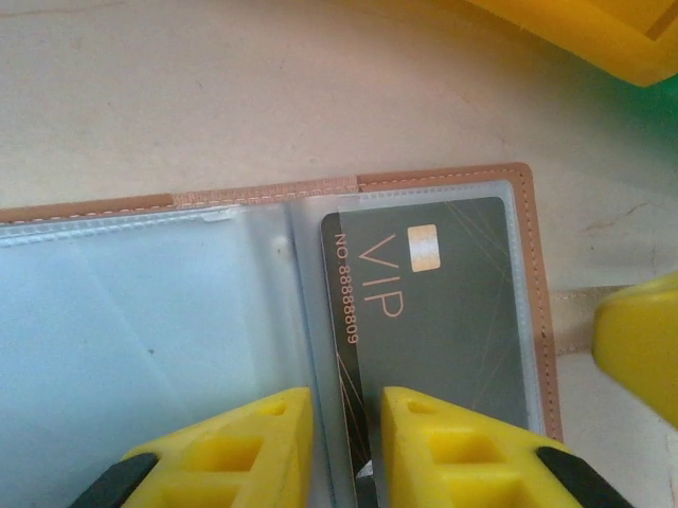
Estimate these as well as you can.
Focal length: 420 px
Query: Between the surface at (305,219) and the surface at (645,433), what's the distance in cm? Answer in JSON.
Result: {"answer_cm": 15.1}
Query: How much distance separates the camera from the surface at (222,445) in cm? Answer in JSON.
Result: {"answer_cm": 7.2}
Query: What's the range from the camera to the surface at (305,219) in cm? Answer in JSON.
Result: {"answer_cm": 10.1}
